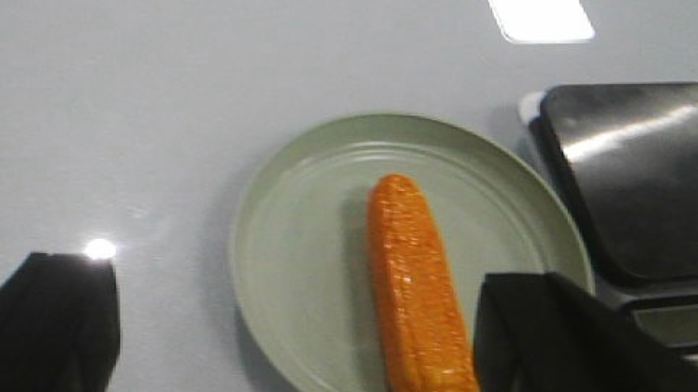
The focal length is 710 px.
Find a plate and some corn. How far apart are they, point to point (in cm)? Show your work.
Plate: at (299, 256), depth ≈ 38.9 cm
Corn: at (422, 326), depth ≈ 33.9 cm
Gap across the image ≈ 6.4 cm
Depth gap = 38.9 − 33.9 = 5.0 cm
Distance = √(gap across the image² + depth gap²) = √(6.4² + 5.0²) = 8.1 cm
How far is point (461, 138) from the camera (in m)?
0.437
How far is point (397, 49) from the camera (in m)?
0.515
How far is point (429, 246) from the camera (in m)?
0.365
